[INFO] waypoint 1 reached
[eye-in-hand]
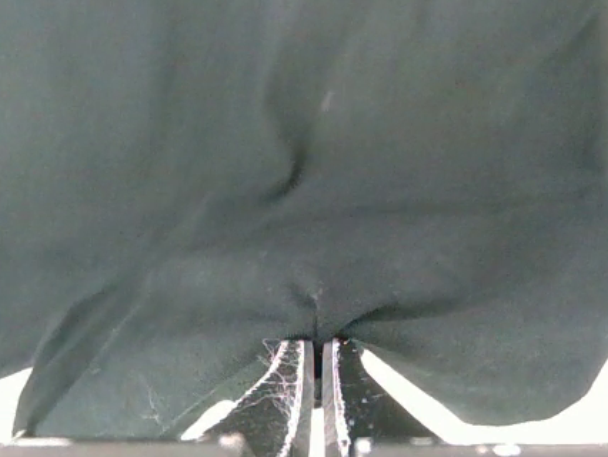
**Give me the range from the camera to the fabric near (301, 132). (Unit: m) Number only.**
0.312

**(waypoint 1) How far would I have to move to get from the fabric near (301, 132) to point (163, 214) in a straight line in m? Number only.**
0.092

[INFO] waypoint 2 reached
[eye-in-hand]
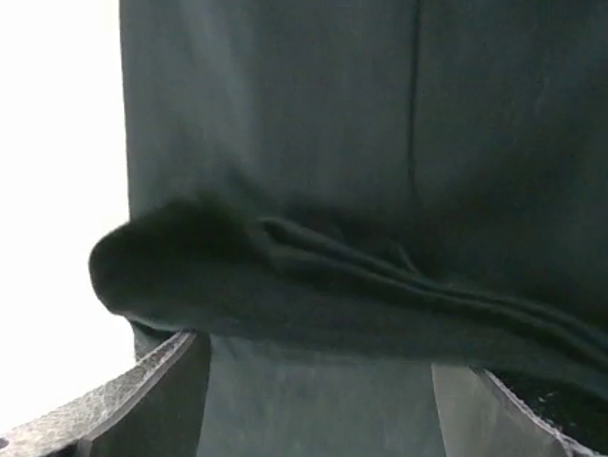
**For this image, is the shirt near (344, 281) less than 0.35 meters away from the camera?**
Yes.

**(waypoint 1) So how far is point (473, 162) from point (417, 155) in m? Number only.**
0.031

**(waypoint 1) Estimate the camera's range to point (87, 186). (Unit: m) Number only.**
0.323

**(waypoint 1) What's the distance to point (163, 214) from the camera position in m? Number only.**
0.325

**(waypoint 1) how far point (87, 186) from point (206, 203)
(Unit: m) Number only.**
0.068

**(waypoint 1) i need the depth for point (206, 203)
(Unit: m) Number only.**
0.321

